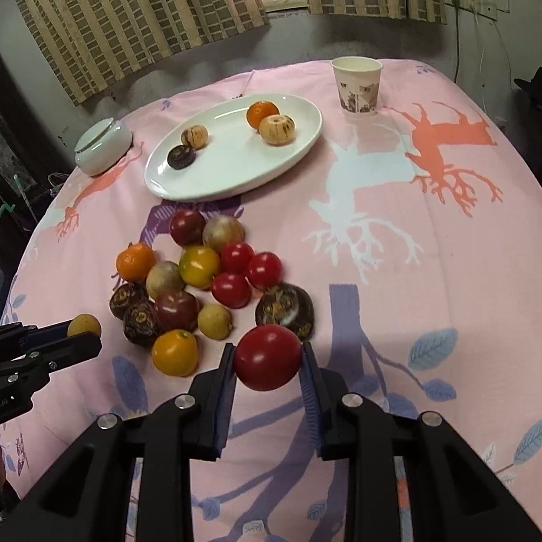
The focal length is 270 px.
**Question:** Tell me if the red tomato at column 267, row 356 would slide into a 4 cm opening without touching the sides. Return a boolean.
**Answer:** true

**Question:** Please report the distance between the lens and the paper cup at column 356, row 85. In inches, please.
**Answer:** Approximately 10.6 in.

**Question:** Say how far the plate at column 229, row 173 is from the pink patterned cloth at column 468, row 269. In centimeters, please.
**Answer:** approx 29.0 cm

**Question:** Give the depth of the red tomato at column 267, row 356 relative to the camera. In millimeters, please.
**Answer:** Estimated at 108 mm.

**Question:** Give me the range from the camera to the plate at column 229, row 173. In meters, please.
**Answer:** About 0.317 m from the camera.

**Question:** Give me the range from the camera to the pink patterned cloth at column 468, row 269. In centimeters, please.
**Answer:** 18.5 cm from the camera.

